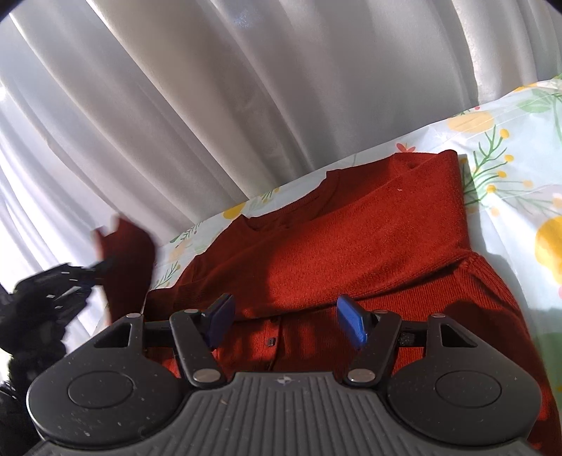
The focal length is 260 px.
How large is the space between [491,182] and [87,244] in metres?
0.97

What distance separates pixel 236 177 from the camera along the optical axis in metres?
0.46

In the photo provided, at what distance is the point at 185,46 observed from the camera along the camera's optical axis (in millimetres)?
304

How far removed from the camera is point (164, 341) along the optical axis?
3.22 inches

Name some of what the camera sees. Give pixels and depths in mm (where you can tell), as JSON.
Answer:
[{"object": "floral sheet", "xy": [509, 175]}, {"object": "lifted sleeve", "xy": [129, 259]}, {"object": "rust-red knit cardigan", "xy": [369, 245], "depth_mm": 243}]

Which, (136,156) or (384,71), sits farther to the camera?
(136,156)

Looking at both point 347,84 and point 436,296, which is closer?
point 436,296

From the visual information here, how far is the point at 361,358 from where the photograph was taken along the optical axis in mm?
63

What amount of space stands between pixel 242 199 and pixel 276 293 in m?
0.29

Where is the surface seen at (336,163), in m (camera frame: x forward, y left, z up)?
(0.378, -0.077, 0.111)

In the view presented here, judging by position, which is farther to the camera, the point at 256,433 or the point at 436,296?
the point at 436,296

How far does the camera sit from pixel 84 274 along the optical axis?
0.19 metres

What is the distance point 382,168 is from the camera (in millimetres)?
305

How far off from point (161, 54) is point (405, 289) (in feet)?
1.47

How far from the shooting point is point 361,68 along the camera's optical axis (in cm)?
31.6

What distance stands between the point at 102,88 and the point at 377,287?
1.812ft

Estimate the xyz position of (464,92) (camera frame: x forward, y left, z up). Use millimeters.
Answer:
(300, -293, 235)

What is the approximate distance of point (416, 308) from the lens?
17.2 cm
